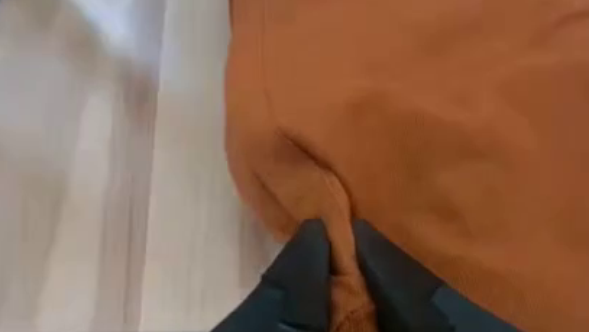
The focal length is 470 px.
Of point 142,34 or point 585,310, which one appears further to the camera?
point 142,34

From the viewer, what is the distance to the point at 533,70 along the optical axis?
14.9cm

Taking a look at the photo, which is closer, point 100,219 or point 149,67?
point 100,219

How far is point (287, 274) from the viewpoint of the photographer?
77 mm

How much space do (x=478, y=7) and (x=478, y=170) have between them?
2.81 inches

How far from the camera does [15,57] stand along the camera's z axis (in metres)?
0.319

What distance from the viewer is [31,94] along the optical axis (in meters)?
0.276

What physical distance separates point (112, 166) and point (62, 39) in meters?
0.144

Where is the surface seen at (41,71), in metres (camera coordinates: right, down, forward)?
(-0.156, -0.058, 0.289)

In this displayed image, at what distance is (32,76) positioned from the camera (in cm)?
28.9

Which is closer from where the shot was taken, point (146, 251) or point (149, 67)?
point (146, 251)

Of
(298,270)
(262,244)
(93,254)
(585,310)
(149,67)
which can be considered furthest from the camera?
(149,67)

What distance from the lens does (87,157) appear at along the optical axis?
0.712 feet

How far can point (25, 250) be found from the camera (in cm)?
19.8

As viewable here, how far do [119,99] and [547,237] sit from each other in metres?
0.197

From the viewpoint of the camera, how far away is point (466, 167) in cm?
13.4

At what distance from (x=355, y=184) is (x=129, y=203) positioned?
9.8cm

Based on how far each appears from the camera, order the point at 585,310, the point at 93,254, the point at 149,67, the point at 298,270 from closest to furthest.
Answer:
1. the point at 298,270
2. the point at 585,310
3. the point at 93,254
4. the point at 149,67

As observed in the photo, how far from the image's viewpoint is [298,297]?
0.069 meters

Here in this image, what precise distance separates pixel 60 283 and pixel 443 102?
0.502 ft

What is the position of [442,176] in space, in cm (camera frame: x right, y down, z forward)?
(4.2, 0.3, 13.3)

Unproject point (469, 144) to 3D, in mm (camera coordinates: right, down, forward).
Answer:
(51, -6, 137)

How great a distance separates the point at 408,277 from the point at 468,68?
0.103m
